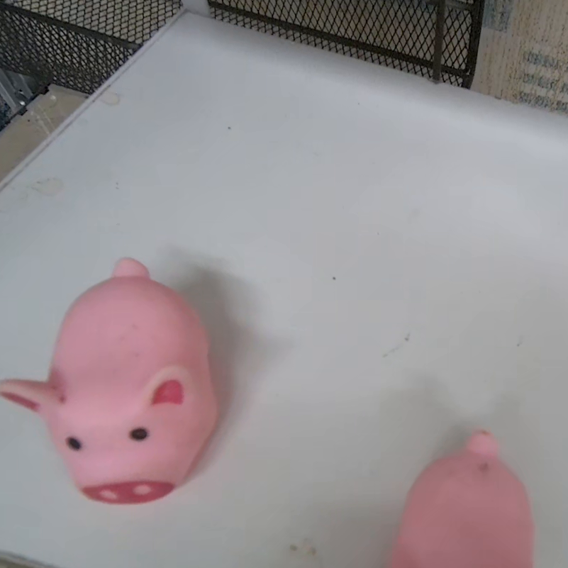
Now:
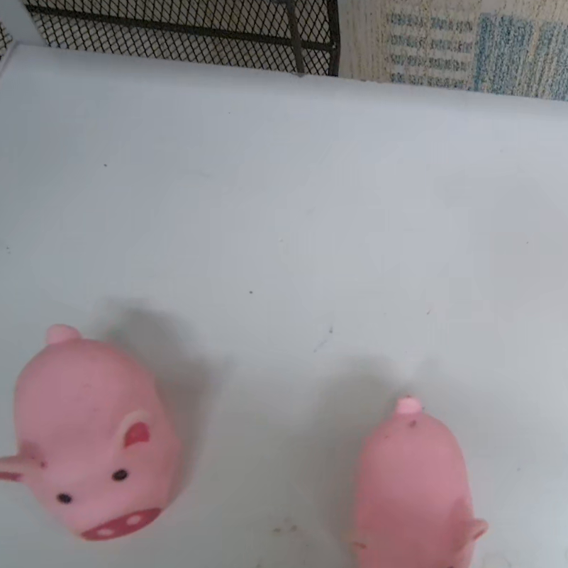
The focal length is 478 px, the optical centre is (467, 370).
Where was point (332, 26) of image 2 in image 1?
[470, 54]
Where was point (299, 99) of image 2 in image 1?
[428, 105]
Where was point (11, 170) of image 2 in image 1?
[149, 111]
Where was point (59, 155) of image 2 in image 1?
[195, 106]
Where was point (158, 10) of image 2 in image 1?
[316, 19]
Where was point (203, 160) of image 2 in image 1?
[326, 134]
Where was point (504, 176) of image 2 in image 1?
out of view
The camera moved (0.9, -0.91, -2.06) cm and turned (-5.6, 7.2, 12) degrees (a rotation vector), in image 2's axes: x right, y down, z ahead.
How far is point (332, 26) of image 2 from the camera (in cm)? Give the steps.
Match in image 1: (470, 54)
Lens distortion: small, but non-square pixels can throw off triangulation
Estimated depth: about 32.5 cm
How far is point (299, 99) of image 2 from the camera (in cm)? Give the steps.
Match in image 1: (428, 105)
Lens distortion: small, but non-square pixels can throw off triangulation
Estimated depth: about 19.9 cm
